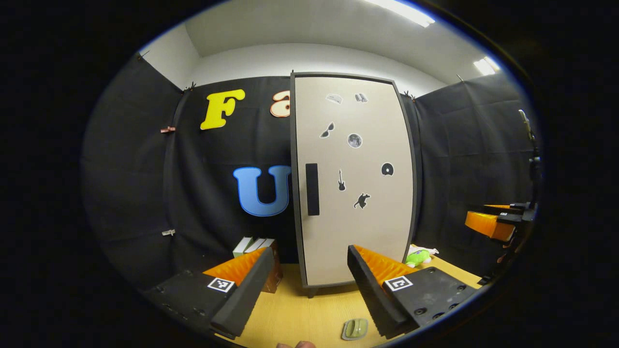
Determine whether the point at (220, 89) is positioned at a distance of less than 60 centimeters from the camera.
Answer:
Nope.
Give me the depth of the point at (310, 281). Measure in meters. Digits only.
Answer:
0.415
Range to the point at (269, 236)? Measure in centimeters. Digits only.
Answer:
82.2
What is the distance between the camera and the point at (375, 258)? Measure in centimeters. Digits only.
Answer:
10.9
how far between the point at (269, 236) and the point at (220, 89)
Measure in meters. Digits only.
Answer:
1.159
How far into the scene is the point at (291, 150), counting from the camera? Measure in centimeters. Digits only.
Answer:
40.7
